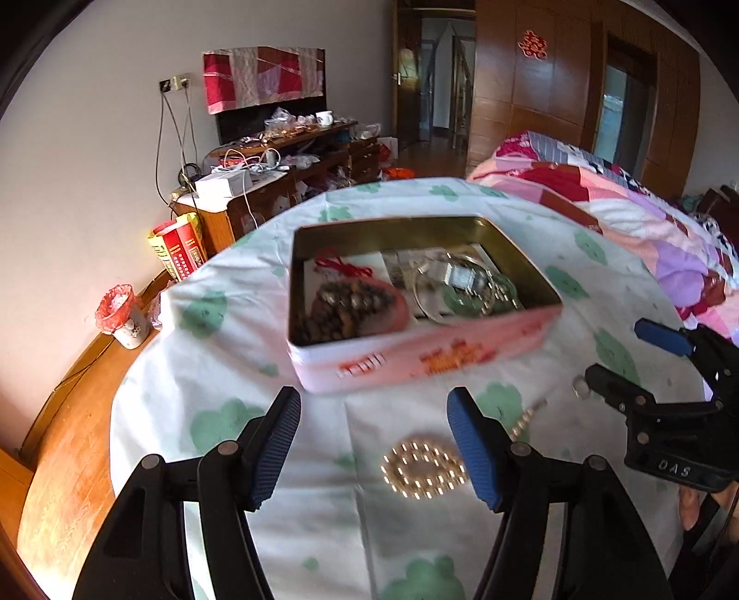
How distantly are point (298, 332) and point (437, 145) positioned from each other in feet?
13.900

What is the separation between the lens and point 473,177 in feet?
3.121

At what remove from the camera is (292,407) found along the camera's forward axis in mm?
104

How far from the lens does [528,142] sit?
3.342 feet

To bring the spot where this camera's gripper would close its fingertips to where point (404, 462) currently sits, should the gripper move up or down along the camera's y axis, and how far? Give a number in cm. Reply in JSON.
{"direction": "down", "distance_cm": 4.6}

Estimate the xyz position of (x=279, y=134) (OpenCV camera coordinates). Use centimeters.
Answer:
(-46.3, -91.1, 114.2)

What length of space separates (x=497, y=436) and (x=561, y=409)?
0.426ft

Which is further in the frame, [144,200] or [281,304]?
[144,200]

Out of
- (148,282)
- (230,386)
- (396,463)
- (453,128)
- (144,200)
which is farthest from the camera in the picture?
(453,128)

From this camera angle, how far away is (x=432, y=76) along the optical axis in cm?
322.5

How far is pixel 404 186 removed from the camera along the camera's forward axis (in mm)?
413

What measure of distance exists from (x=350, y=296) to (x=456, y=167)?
3.057 meters

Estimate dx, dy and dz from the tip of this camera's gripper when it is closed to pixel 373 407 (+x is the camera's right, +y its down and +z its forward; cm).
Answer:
(0.1, 2.2, 4.3)

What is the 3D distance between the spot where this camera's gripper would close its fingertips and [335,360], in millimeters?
36

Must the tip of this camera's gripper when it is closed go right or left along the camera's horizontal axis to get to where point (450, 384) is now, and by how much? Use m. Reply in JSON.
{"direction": "right", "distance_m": 0.053}

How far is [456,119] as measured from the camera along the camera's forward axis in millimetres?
3639

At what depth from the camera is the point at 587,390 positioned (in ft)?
0.563

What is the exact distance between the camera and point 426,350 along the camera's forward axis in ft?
0.550

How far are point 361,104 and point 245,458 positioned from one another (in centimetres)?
275.4

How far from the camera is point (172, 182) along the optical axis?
1.010 metres

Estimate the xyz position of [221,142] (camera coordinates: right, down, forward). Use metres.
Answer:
(-0.755, -0.881, 1.075)

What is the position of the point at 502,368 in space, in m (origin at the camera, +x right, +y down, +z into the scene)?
(0.096, 0.037, 0.192)

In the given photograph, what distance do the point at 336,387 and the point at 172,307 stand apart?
0.174m

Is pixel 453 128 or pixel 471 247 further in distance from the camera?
pixel 453 128

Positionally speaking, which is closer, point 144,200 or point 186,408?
point 186,408

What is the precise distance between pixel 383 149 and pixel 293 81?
4.316 ft

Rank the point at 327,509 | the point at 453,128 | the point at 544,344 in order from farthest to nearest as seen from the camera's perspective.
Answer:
the point at 453,128
the point at 544,344
the point at 327,509
